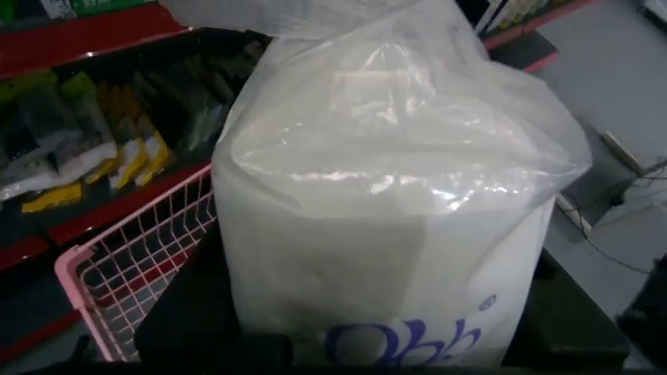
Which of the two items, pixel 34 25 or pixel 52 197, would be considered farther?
pixel 52 197

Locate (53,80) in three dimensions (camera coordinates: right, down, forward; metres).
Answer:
(-0.599, -0.231, 0.746)

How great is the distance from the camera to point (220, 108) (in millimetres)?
835

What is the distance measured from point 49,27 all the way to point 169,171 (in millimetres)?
418

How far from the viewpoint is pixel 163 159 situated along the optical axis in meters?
0.758

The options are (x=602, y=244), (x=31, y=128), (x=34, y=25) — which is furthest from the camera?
(x=602, y=244)

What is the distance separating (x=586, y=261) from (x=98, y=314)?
2.030 metres

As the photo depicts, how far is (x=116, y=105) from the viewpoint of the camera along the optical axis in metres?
0.778

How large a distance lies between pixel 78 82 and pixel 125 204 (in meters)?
0.292

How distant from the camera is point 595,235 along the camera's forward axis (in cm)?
174.0

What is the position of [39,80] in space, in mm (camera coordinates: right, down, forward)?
(-615, -225, 727)

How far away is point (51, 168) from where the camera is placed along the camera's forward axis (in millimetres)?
708

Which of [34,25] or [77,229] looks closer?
[34,25]

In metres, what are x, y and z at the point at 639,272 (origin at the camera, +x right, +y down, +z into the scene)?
(1.582, 0.437, 1.735)

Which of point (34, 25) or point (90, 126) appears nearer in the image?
point (34, 25)

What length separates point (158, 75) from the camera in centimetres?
84.5

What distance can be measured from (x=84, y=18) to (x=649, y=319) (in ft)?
6.689

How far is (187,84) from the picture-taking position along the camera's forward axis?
0.856 meters

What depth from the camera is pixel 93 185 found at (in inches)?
29.32

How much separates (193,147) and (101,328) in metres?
0.427

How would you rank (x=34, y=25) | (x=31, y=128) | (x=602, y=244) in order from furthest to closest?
(x=602, y=244)
(x=31, y=128)
(x=34, y=25)

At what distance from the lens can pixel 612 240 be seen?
1750 mm

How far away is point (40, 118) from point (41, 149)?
0.062 metres
